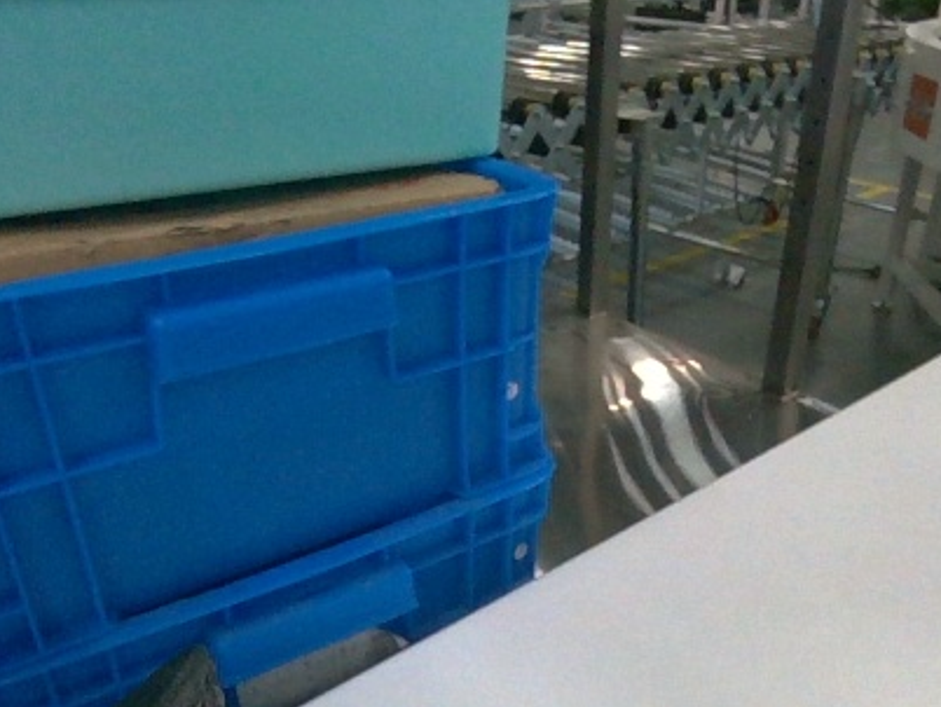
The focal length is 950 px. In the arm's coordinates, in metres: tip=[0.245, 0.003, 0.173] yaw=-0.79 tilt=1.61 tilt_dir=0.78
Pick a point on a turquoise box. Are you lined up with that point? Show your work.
Turquoise box: pixel (143, 47)
Spot straight below the gripper: below the picture
Error right in the picture ≈ -0.171 m
Error up in the picture ≈ 0.358 m
Picture right, in the arm's axes = (cos(yaw), sin(yaw)) = (cos(-0.79), sin(-0.79)) = (0.704, -0.710)
Picture up, in the arm's axes = (-sin(yaw), cos(yaw)) = (0.710, 0.704)
Move = error right · picture right + error up · picture up = -0.171 · (0.704, -0.710) + 0.358 · (0.710, 0.704) = (0.134, 0.373) m
New position = tip + move = (0.245, 0.003) + (0.134, 0.373) = (0.379, 0.376) m
Length of the move = √(0.134² + 0.373²) = 0.396 m
Lined up (within 0.02 m)? 0.396 ≥ 0.02, so no
